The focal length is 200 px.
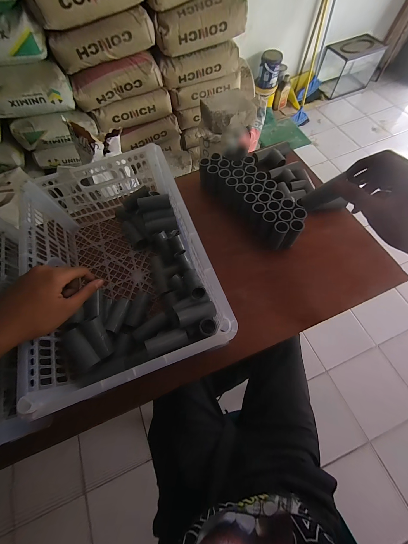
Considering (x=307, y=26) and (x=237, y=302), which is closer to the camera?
(x=237, y=302)

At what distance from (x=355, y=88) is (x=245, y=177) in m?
2.31

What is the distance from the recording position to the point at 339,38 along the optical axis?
163.1cm

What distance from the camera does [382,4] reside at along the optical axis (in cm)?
158.6

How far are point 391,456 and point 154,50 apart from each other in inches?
79.80

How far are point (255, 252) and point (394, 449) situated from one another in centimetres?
102.7

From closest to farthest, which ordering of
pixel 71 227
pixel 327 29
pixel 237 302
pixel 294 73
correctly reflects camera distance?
pixel 237 302
pixel 71 227
pixel 327 29
pixel 294 73

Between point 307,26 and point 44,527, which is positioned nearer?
point 44,527

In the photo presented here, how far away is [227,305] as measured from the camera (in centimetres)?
27.7

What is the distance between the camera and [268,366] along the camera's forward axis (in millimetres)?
596

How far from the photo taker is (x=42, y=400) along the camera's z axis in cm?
23.9

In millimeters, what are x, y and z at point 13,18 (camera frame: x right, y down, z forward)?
(-684, -907, 728)

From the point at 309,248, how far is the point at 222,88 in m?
1.16

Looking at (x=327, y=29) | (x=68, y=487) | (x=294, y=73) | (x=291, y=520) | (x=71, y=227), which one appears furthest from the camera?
(x=294, y=73)

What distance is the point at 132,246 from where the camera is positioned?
477mm

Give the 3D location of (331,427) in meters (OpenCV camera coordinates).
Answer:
(0.571, 0.695, 0.909)

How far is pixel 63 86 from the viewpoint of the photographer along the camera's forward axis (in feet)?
2.82

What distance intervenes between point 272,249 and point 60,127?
1.18 m

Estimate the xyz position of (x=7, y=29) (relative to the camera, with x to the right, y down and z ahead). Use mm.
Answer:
(-713, -879, 737)

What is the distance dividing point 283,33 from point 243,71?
788 millimetres

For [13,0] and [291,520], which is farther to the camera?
[13,0]

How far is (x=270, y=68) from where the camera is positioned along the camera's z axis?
5.072 feet

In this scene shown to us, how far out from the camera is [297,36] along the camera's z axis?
5.218ft
